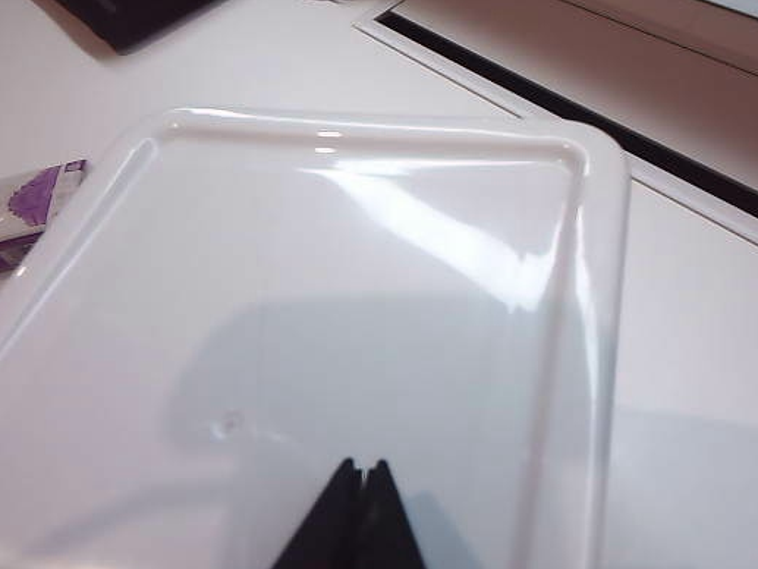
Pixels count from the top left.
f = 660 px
The white-and-purple box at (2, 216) — left of the gripper or not? (Y/N)
Y
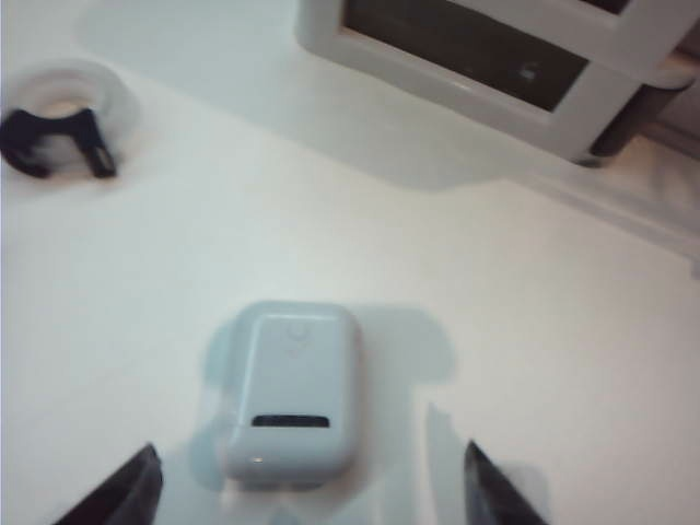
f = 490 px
The small black clip — left of the gripper or not? (Y/N)
Y
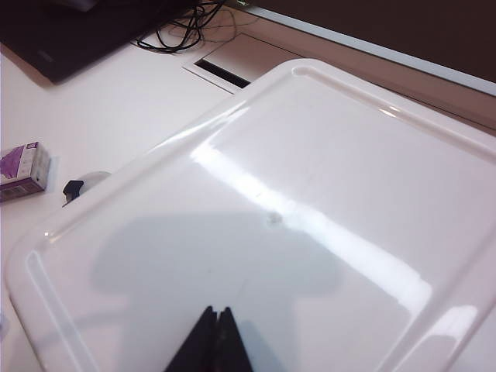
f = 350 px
The white-and-purple box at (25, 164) — left of the gripper or not? (Y/N)
Y
